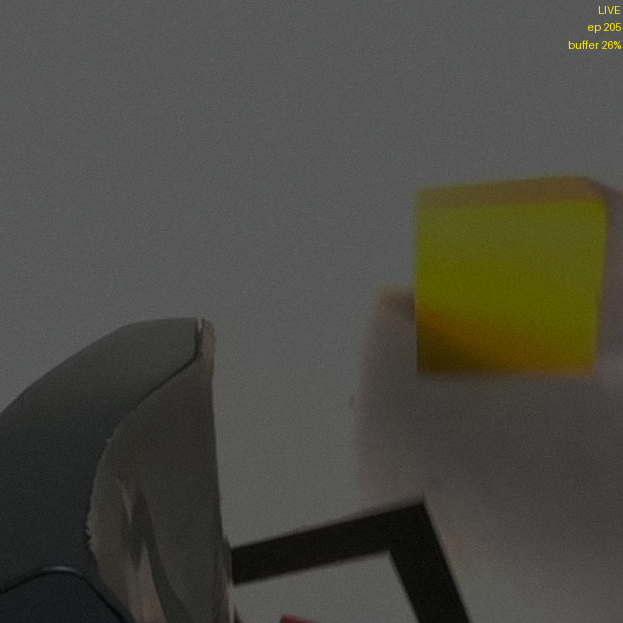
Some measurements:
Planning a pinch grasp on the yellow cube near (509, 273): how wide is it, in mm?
44 mm.

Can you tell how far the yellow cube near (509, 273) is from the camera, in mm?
183 mm.

